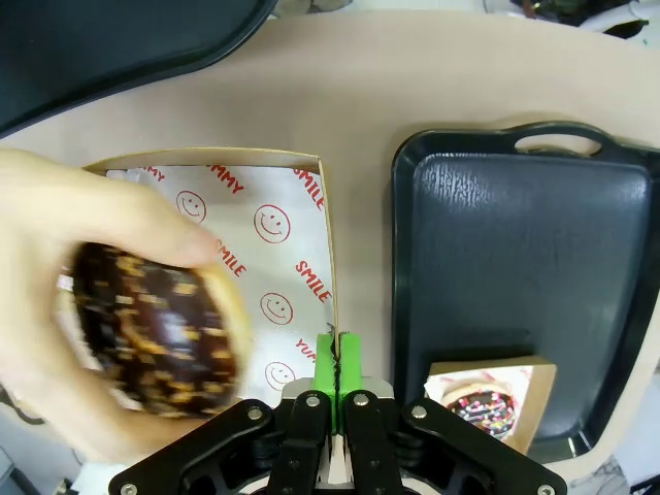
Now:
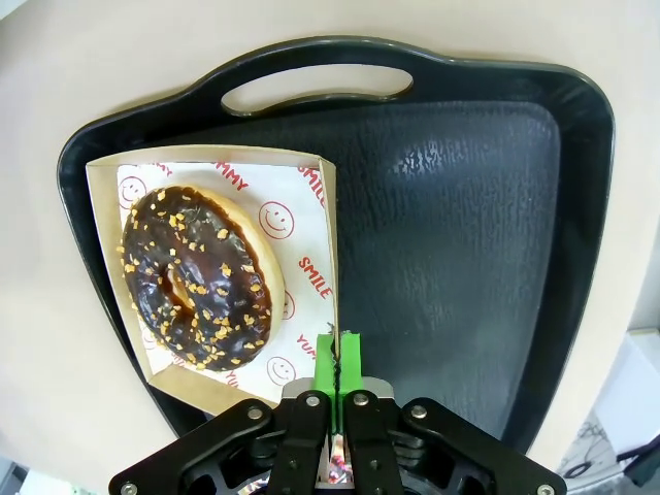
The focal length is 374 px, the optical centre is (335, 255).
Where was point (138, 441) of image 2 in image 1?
hidden
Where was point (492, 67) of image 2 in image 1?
[634, 148]
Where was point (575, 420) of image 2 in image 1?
[641, 387]
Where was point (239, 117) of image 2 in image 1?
[516, 152]
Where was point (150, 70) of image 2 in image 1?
[462, 108]
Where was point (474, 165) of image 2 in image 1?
[615, 198]
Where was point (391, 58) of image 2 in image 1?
[600, 138]
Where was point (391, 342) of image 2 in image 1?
[558, 306]
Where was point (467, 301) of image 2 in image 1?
[601, 279]
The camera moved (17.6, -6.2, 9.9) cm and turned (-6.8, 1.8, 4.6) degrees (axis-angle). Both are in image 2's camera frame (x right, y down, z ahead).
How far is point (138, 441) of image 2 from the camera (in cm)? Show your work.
Same point in image 1: hidden, so can't triangulate
Depth by eye ≈ 31.6 cm
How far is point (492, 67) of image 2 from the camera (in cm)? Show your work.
Same point in image 1: (634, 148)
Lens distortion: too large to triangulate
Depth by eye ≈ 13.5 cm
